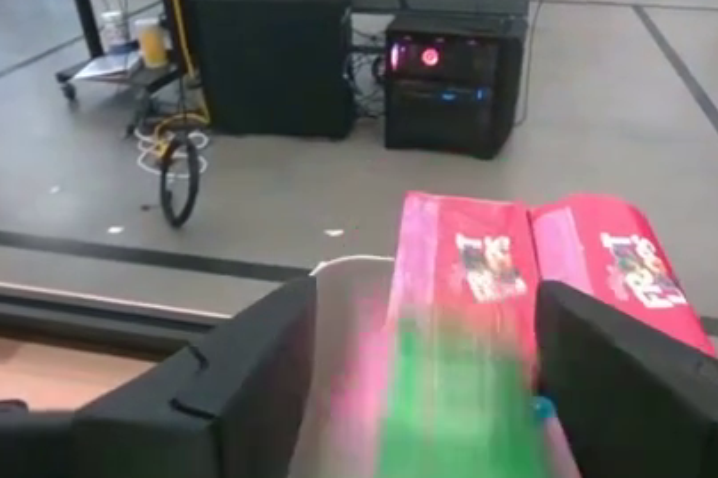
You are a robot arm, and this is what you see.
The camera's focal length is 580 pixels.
Which ways, and how much each, should the gripper shift so its fingertips land on the green carton at (445, 413)? 3 mm right, 31 mm down and 4 mm forward.
